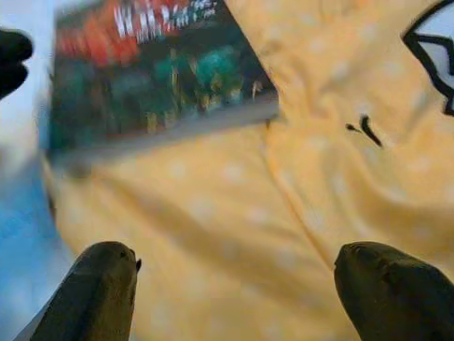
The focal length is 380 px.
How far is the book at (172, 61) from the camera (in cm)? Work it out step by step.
Actual span ≈ 14.1 cm
Opposite edges: (51, 92), (248, 43)
Span in the image = √((248 − 51)² + (92 − 43)²) = 203 px
Distance from the camera = focal length × actual span / span in the image = 380 × 14.1 / 203 = 26.4 cm
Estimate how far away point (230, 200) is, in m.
0.207
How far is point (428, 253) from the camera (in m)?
0.202
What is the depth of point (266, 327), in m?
0.202
